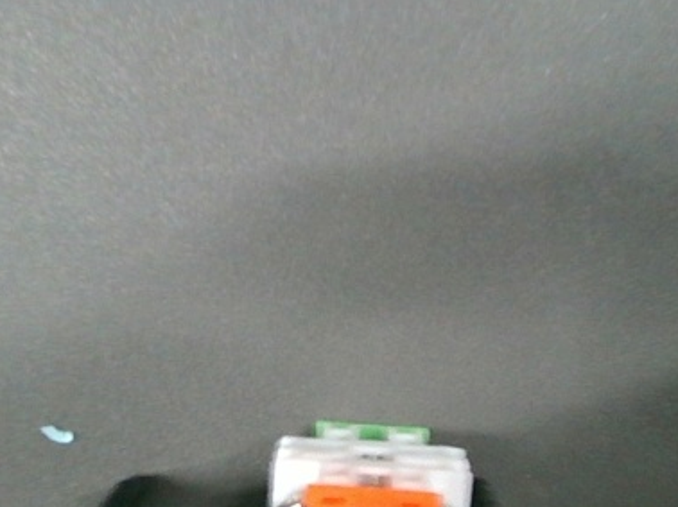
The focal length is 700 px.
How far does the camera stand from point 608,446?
5.75 inches

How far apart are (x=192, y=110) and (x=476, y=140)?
56 millimetres

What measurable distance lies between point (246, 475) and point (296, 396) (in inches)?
0.85

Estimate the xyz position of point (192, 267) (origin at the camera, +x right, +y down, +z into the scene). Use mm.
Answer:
(-30, 3, 143)

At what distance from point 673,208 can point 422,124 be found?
5.3 cm

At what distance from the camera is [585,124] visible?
13.5 cm

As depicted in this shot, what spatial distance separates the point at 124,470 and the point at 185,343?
0.107ft

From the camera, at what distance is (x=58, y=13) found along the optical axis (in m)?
0.14

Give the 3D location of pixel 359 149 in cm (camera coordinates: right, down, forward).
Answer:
(0.4, -2.0, 13.8)

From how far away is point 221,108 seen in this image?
137 mm

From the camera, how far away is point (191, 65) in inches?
5.35

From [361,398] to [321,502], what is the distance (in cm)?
2.9

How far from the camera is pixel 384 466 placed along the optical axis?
127 millimetres

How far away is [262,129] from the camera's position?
0.14 m

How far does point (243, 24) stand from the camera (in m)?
0.13

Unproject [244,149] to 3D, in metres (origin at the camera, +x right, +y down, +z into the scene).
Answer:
(-0.019, -0.020, 0.138)

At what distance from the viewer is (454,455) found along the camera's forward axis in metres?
0.13

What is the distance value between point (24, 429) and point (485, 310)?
0.335 feet
